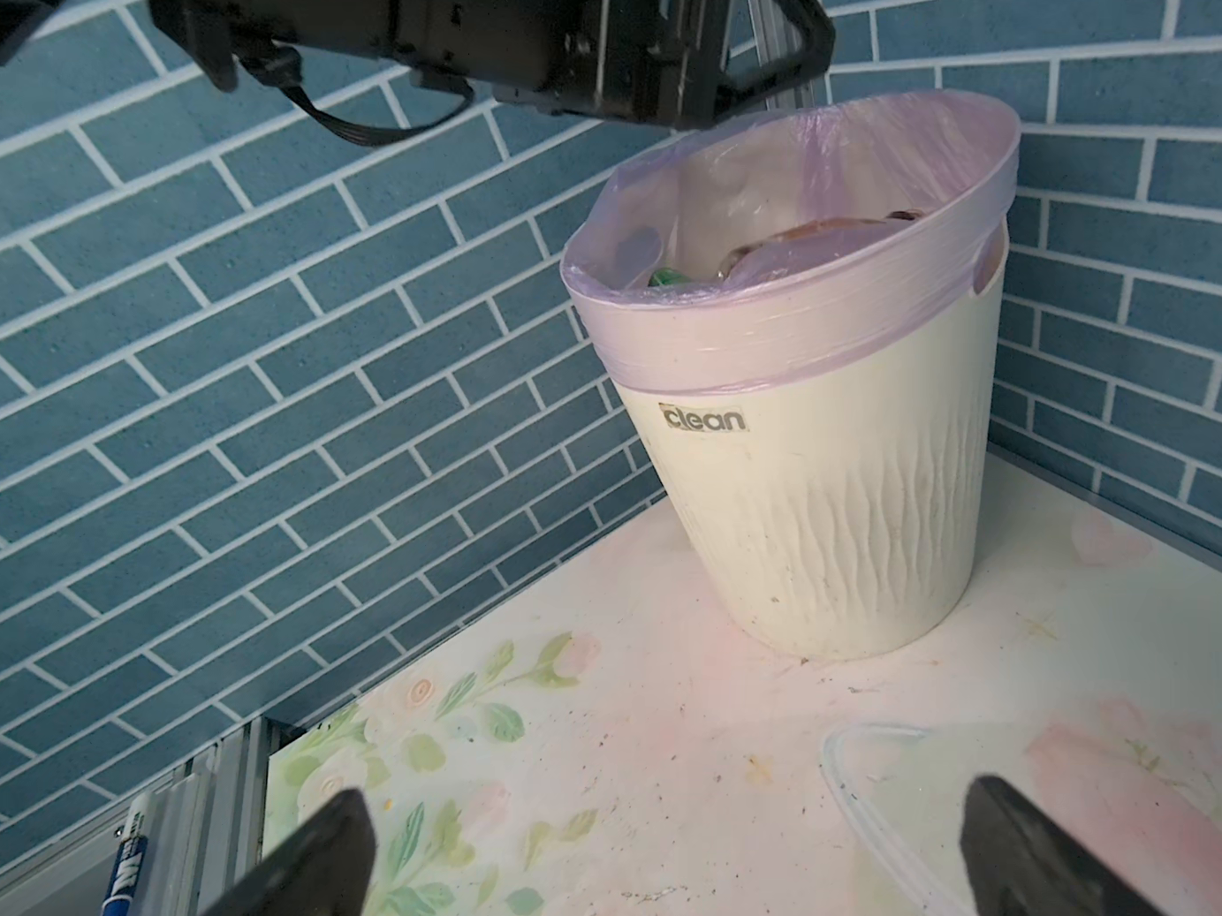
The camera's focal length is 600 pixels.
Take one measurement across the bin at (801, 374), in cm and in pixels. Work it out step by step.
True size ≈ 22.9 cm
Edges: (593, 341), (990, 386)
Size in pixels = sqrt((990 - 593)^2 + (386 - 341)^2) = 400 px
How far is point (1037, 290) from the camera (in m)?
0.469
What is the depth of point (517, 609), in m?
0.609
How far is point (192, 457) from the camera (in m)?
0.489
